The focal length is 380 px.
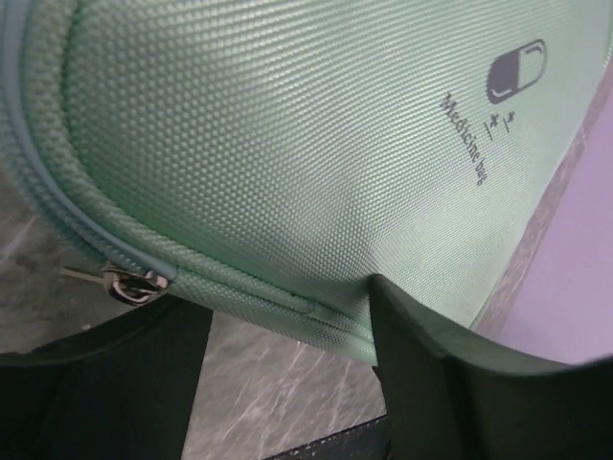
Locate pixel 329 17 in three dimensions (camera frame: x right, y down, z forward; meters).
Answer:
(0.007, -0.057, 0.098)

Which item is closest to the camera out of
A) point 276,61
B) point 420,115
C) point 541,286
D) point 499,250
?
point 276,61

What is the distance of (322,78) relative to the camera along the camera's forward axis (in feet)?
0.331

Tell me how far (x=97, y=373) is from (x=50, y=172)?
0.140 feet

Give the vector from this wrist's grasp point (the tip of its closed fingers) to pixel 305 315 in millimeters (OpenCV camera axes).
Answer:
(6, 9, -27)

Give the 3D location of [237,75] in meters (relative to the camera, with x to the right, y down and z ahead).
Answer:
(-0.016, -0.037, 0.087)

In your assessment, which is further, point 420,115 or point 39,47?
point 420,115

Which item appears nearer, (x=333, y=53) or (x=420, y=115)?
(x=333, y=53)

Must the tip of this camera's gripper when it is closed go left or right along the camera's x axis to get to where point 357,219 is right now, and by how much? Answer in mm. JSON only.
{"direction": "right", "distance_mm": 23}

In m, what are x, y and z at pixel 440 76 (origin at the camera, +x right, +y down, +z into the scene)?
(0.046, -0.053, 0.126)

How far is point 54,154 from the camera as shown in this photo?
0.250 feet

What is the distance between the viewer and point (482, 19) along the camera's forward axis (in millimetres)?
131

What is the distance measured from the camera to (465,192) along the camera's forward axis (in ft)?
0.516

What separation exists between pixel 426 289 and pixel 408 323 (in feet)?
0.267

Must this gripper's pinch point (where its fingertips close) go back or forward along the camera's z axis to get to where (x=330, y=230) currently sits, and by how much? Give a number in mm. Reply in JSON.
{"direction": "back", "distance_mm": 30}

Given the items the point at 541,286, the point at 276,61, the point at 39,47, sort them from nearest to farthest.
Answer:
the point at 39,47
the point at 276,61
the point at 541,286

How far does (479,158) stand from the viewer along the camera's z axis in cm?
15.5

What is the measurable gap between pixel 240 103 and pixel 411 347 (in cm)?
7.1

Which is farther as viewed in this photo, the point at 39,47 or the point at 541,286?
the point at 541,286

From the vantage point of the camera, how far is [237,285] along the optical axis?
0.105 m

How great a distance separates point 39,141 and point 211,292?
0.171 ft

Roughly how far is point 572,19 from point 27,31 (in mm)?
206

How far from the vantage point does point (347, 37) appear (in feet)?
0.336

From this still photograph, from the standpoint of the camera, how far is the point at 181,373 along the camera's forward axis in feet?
0.361

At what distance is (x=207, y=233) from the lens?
0.096 m

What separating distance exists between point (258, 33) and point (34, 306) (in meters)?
0.135

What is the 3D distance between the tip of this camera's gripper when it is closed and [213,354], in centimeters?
10.1
